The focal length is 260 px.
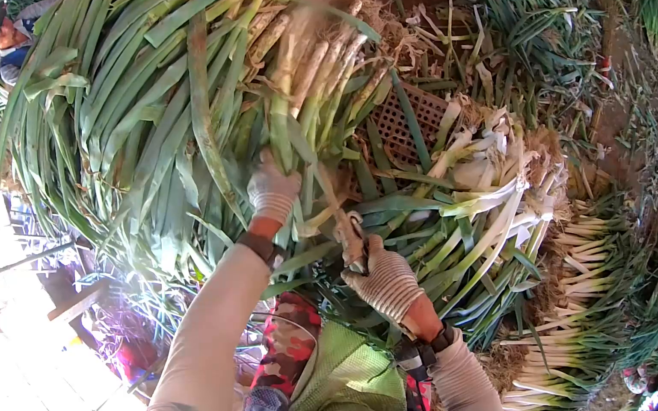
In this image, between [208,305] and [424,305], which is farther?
[424,305]

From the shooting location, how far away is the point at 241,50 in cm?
33.8

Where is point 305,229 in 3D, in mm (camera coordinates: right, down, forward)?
(-47, 48, 515)

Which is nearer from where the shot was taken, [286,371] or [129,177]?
[129,177]

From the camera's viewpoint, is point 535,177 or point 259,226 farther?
point 535,177

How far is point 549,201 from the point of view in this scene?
0.498m

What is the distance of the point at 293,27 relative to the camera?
40.5 cm

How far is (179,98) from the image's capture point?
1.028ft

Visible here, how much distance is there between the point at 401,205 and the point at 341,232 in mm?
274

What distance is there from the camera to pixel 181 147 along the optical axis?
34.0 centimetres

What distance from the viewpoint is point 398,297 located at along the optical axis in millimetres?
316

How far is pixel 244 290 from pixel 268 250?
0.249ft

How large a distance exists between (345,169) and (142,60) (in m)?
0.540

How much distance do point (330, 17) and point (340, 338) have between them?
2.497 feet

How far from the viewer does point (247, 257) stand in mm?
340

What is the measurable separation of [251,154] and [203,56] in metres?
0.226

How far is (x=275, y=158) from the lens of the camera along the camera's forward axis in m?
0.440

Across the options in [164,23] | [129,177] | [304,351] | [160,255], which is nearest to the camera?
[164,23]

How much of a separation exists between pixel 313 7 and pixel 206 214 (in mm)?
486

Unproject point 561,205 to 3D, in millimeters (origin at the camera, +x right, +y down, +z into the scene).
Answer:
(592, 20, 475)

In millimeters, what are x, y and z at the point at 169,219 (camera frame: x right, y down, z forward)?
(-280, 30, 402)

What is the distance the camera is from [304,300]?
706 mm

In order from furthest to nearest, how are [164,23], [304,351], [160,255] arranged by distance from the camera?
[304,351] > [160,255] > [164,23]
